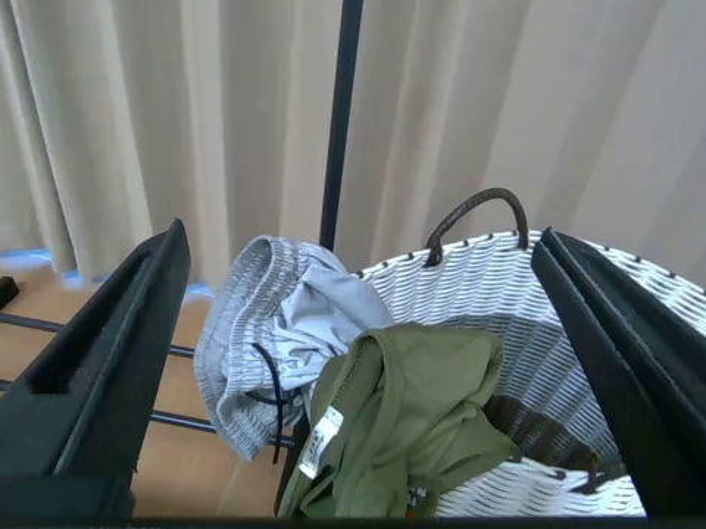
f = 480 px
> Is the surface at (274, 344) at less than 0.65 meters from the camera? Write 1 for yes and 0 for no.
1
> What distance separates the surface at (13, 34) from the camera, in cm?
78.7 centimeters
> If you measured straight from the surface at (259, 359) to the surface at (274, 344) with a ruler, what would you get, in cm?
2.2 centimeters
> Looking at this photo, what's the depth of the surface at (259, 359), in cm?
44.2 centimeters
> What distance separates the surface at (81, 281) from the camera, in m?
1.035 meters
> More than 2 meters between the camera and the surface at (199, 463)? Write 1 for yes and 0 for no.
0
